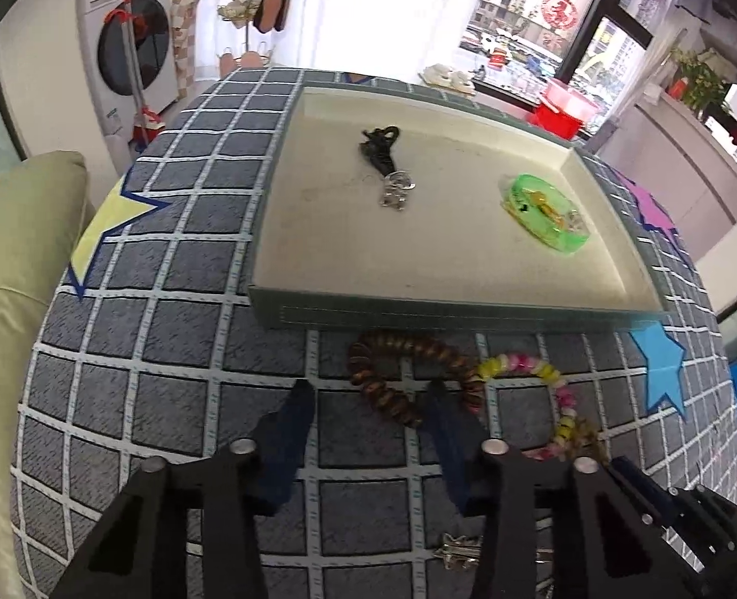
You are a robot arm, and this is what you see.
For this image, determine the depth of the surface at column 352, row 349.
140 mm, roughly.
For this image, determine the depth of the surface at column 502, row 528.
47 mm, roughly.
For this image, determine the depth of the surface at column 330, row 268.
158 mm, roughly.
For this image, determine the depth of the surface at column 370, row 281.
159 mm, roughly.
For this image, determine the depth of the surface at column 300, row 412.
95 mm, roughly.
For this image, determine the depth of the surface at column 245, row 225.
168 mm, roughly.
